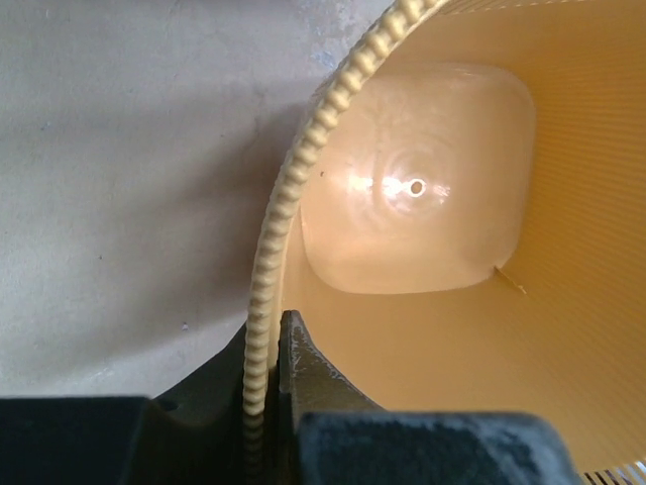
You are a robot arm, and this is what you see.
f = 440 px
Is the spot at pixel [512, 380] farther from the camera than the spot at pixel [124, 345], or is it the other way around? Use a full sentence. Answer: In this photo, of the spot at pixel [512, 380] and the spot at pixel [124, 345], the more distant one is the spot at pixel [124, 345].
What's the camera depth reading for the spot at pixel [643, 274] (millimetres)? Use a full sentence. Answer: Measured from the camera, the spot at pixel [643, 274] is 208 mm away.
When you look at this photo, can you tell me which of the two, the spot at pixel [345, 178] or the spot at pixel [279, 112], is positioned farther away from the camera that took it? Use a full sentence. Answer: Between the spot at pixel [345, 178] and the spot at pixel [279, 112], the more distant from the lens is the spot at pixel [279, 112].
